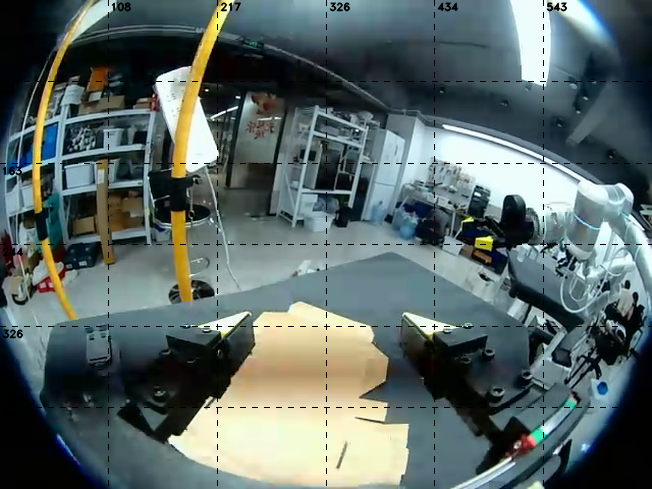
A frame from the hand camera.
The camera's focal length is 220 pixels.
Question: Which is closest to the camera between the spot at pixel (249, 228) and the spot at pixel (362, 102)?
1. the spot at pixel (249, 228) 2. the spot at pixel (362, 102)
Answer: 1

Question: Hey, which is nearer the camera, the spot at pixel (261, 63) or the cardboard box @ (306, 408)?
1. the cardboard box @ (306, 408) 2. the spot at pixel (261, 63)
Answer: 1

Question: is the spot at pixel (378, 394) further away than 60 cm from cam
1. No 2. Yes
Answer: 1

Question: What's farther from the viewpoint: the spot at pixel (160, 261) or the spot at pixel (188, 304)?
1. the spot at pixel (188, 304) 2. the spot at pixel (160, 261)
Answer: 2

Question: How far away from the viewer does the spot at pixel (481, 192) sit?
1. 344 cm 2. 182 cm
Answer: 1

